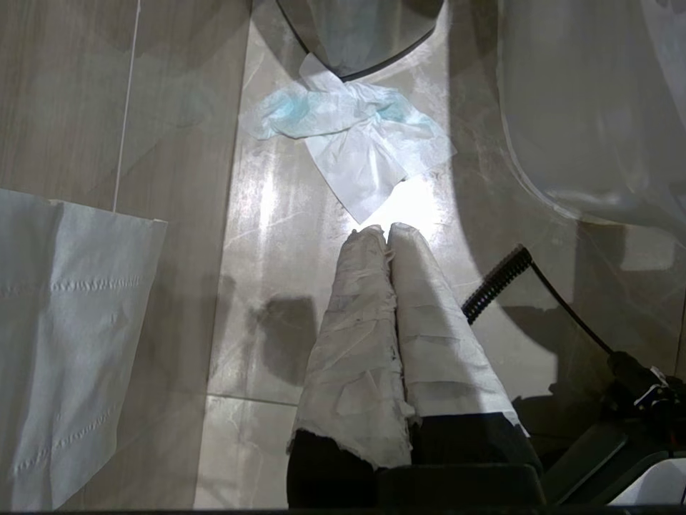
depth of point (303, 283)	60.9 cm
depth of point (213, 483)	60.7 cm
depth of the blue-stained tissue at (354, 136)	60.4 cm
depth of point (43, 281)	12.6 cm
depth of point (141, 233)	17.6 cm
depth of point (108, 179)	33.1 cm
